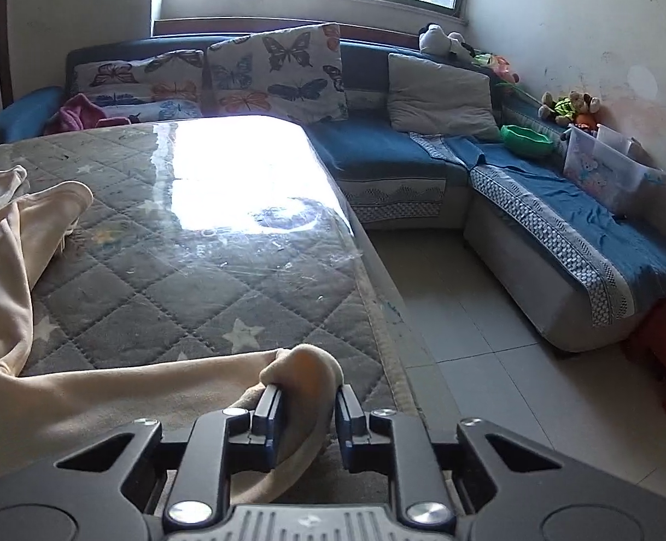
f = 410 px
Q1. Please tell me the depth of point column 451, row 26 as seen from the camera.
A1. 243.5 centimetres

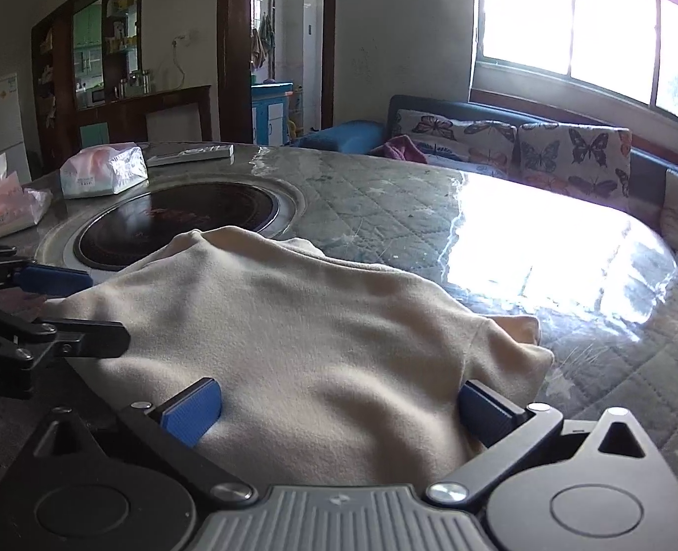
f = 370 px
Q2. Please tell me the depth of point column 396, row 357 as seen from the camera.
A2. 16.5 centimetres

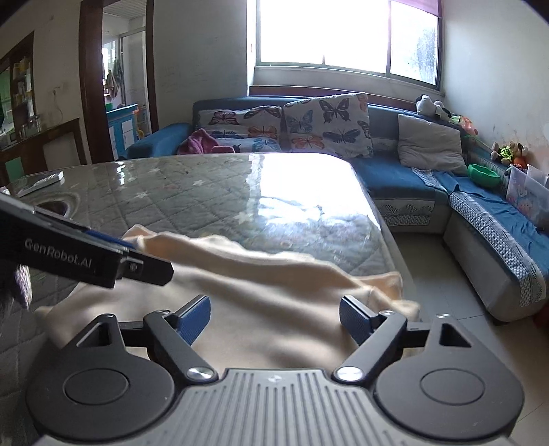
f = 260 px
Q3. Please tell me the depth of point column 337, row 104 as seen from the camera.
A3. 153.6 centimetres

